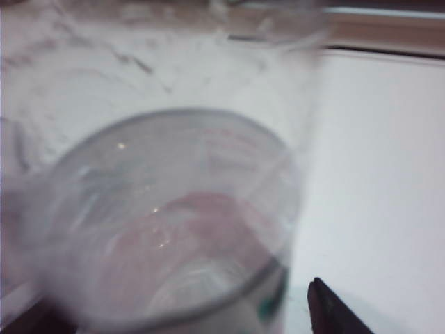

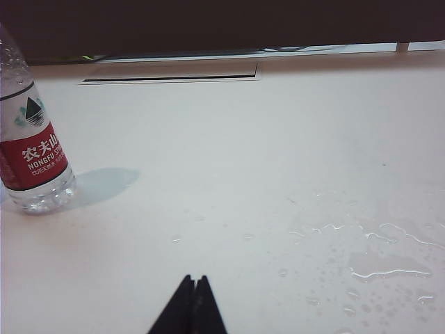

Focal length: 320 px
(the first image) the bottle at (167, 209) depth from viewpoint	24.1 cm
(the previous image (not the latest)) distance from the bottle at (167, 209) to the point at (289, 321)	11.8 cm
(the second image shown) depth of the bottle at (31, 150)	29.7 cm
